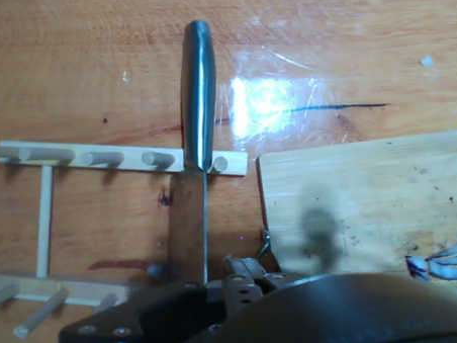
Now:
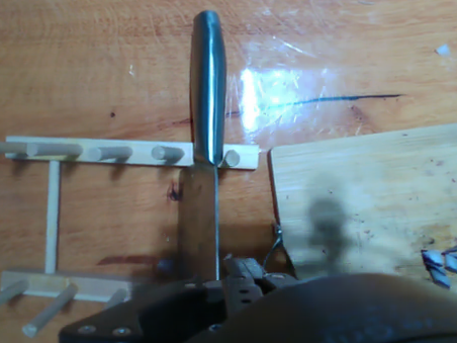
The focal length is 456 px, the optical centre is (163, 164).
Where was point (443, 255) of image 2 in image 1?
[426, 261]
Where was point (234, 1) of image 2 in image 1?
[224, 11]
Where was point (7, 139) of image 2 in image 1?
[0, 143]
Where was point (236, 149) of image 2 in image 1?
[225, 155]
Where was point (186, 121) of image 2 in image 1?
[177, 128]
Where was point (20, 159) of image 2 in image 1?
[13, 163]
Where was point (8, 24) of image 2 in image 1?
[3, 31]
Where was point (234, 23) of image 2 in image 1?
[224, 33]
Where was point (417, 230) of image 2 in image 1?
[401, 236]
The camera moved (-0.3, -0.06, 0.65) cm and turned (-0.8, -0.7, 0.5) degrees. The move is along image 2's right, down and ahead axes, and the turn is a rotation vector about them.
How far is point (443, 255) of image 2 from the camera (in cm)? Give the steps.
In image 1: (426, 261)
Lens distortion: small
With the camera's turn undone = (426, 261) rotated by (0.8, 0.7, -0.5) degrees = (434, 253)
Shift in x = 434 - 443 = -9 px, too small to triangulate
Depth by eye ≈ 33.2 cm
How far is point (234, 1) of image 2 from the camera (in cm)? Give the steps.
In image 1: (224, 11)
Lens distortion: small
With the camera's turn undone = (224, 11) rotated by (0.8, 0.7, -0.5) degrees = (229, 3)
Shift in x = 229 - 234 = -5 px, too small to triangulate
Depth by eye ≈ 36.4 cm
